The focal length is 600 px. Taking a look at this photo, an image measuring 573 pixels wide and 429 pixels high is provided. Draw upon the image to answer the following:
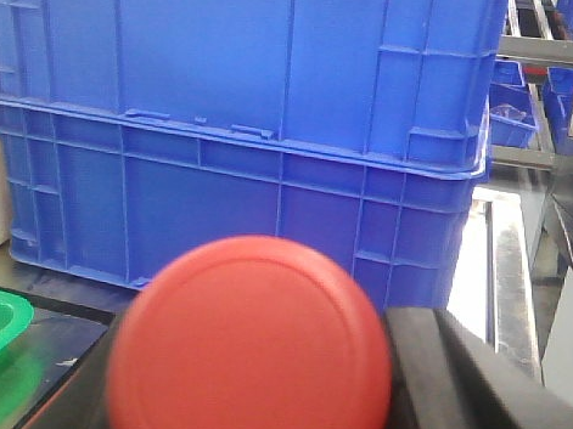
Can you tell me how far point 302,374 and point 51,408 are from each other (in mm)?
36

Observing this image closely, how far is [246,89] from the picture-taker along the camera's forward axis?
1.461 ft

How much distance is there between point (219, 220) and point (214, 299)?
0.41m

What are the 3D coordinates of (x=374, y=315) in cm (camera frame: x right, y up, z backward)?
(1.3, -1.5, -9.0)

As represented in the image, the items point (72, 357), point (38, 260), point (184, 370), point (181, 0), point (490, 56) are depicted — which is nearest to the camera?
point (184, 370)

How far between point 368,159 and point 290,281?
35.2 centimetres

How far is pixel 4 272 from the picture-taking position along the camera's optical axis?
569mm

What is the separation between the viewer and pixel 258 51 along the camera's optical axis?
1.411ft

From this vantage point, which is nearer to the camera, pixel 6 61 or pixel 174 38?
pixel 174 38

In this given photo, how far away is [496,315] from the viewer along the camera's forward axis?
1.711 ft

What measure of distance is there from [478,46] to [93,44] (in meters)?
0.29

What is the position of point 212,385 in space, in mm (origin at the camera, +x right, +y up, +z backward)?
(-10, -22, -80)

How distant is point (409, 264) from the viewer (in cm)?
45.7

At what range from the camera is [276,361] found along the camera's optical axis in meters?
0.08

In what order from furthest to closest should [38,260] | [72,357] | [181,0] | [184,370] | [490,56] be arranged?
[38,260]
[72,357]
[181,0]
[490,56]
[184,370]

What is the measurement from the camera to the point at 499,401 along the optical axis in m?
0.08

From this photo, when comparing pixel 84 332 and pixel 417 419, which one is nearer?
pixel 417 419

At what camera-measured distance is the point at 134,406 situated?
0.08 meters

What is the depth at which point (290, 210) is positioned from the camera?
18.59 inches

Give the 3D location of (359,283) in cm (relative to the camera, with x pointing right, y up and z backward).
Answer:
(5.8, -5.5, -47.9)

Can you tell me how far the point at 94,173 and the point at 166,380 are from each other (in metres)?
0.46

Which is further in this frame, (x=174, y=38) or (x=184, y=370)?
(x=174, y=38)
